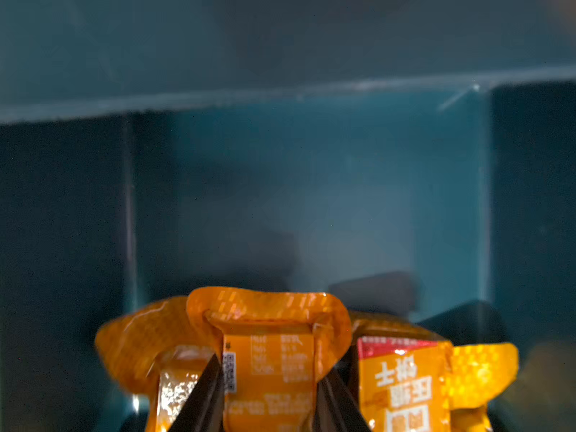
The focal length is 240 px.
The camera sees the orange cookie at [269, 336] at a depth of 0.073 metres.
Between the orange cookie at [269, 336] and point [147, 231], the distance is 0.074 metres.
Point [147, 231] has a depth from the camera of 0.108 metres.
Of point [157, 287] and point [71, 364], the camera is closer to point [71, 364].
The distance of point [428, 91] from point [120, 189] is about 0.149 metres.
